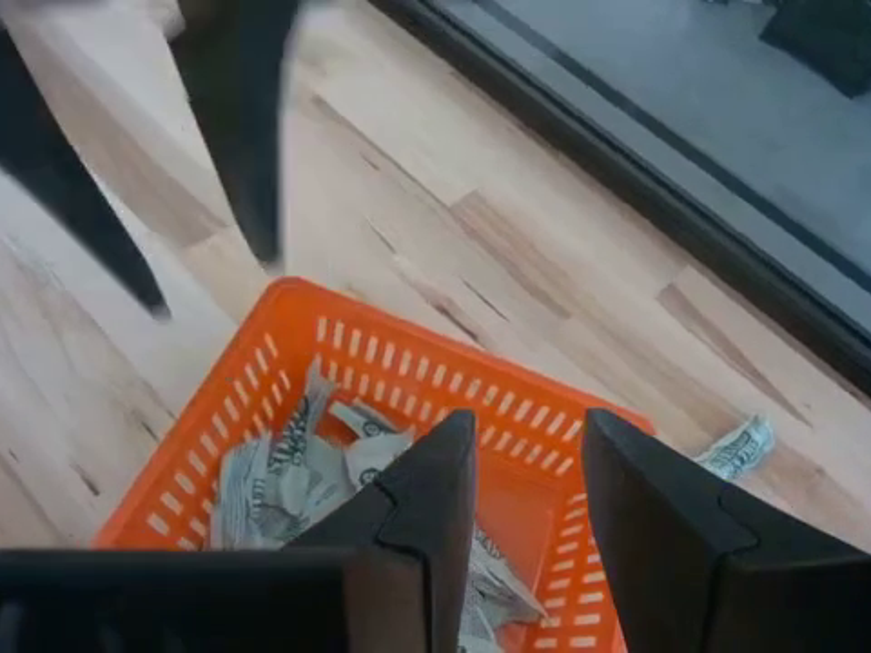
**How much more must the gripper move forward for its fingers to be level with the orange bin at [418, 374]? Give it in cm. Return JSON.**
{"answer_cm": 11.4}

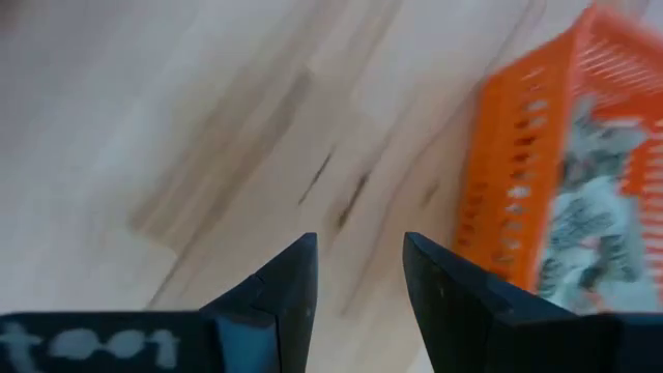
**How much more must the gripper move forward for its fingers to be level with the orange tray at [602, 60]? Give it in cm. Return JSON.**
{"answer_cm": 6.1}

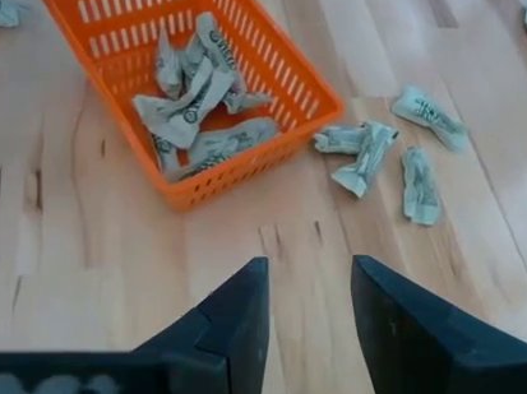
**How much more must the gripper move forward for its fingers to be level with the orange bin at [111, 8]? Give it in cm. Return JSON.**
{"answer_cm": 18.7}

